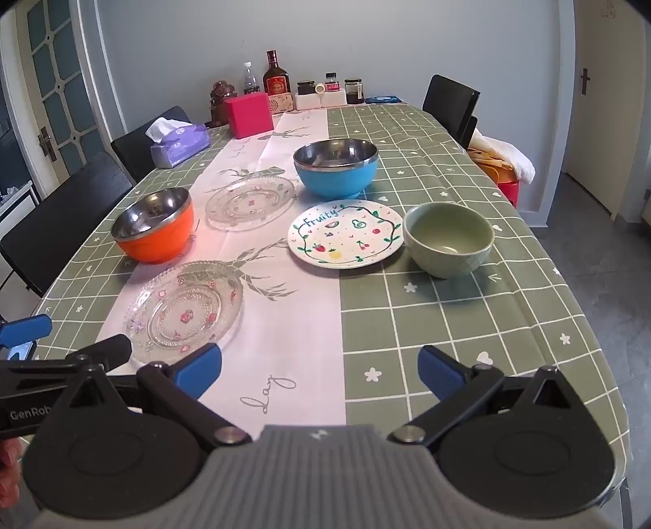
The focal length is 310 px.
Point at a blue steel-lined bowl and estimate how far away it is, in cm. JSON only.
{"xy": [333, 168], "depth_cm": 39.8}
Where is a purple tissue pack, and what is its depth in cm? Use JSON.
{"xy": [188, 140], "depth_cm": 74.3}
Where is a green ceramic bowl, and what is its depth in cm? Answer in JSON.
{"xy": [448, 239], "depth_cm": 33.9}
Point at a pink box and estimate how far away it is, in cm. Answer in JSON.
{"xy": [249, 114], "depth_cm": 79.2}
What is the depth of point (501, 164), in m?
0.888
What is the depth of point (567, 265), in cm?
127.7
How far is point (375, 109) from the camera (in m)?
0.931
